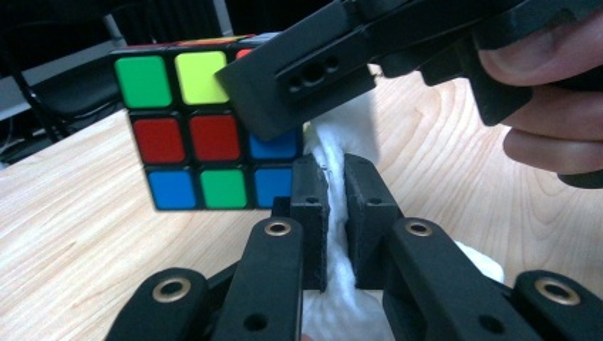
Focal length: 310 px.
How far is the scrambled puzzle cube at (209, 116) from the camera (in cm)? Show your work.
Real span ~ 4.6 cm
Opposite edges: (202, 40), (219, 209)
Span in the image = sqrt((219 - 202)**2 + (209 - 40)**2) = 170 px
Distance from the camera = focal length * real span / span in the image = 310 * 4.6 / 170 = 8.4 cm
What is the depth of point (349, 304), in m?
0.098
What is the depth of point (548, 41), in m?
0.062
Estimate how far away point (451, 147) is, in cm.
27.1
